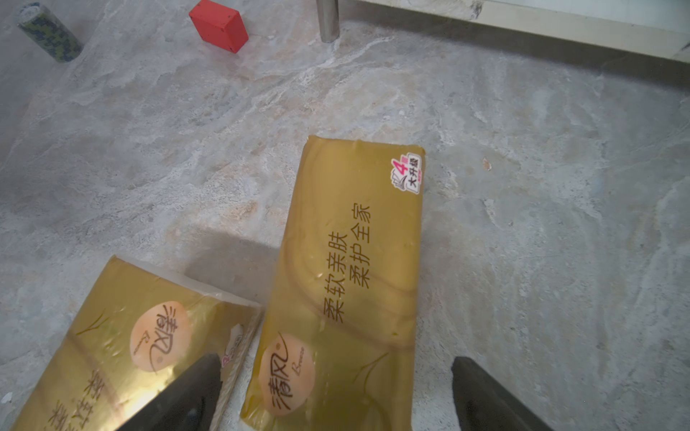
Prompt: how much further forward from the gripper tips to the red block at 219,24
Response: Around 11.2 in.

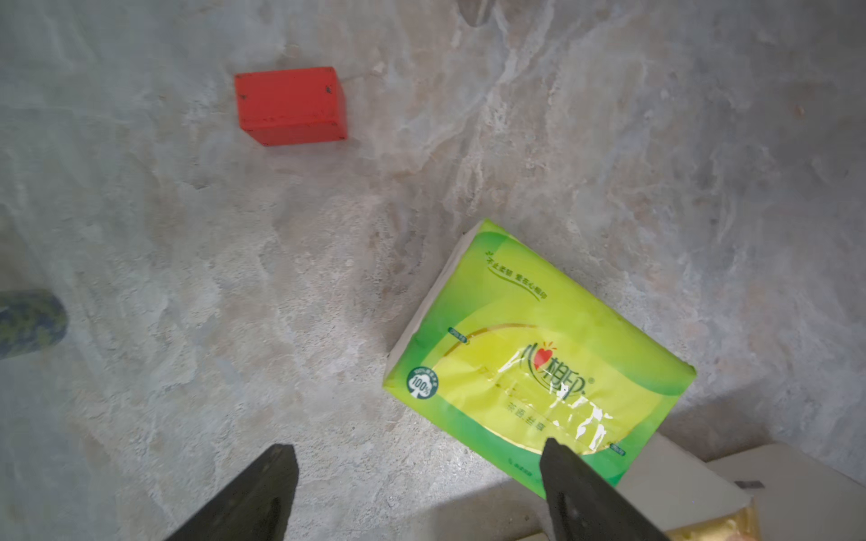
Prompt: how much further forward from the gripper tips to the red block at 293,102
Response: Around 5.2 in.

